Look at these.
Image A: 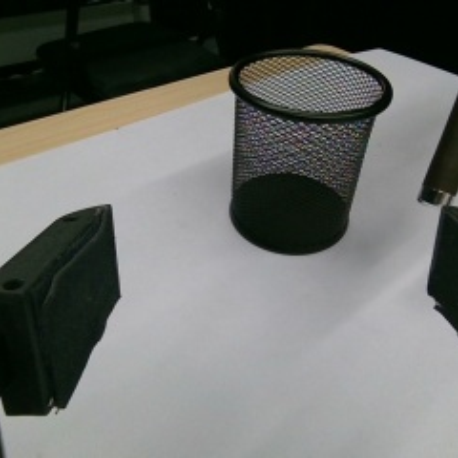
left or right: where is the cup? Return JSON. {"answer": "right"}
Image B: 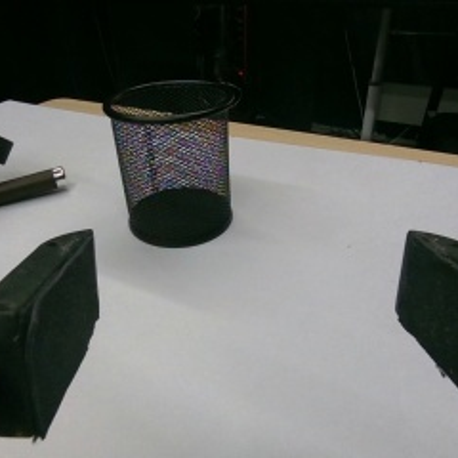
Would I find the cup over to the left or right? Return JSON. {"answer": "left"}
